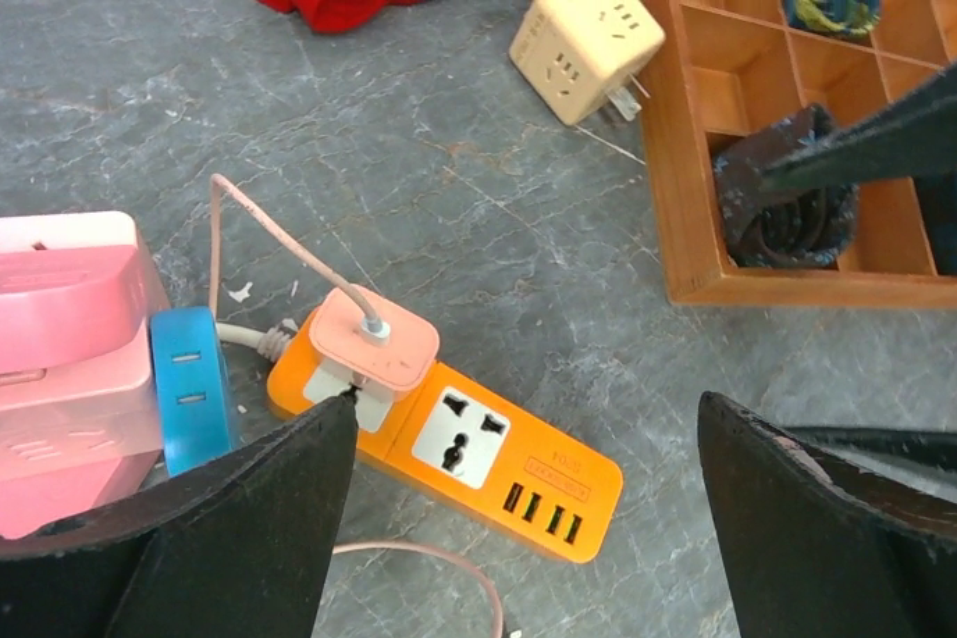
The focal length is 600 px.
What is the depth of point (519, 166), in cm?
33.8
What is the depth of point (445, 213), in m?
0.314
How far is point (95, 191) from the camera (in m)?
0.255
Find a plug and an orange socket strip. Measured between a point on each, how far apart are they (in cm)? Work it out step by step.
Plug: pixel (586, 42), depth ≈ 30.7 cm
Orange socket strip: pixel (545, 492), depth ≈ 26.4 cm
Gap across the image ≈ 22.0 cm
Depth gap = 30.7 − 26.4 = 4.3 cm
Distance = √(gap across the image² + depth gap²) = √(22.0² + 4.3²) = 22.4 cm
